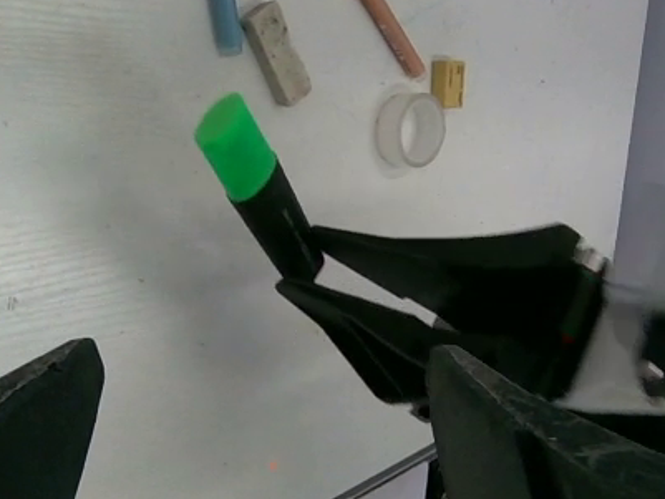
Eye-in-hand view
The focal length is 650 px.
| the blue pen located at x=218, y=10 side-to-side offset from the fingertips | 3.0 cm to the left |
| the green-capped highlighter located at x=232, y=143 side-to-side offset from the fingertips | 1.4 cm to the left |
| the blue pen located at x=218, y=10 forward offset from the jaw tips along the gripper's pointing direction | 23.4 cm |
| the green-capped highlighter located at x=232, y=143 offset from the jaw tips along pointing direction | 10.7 cm |
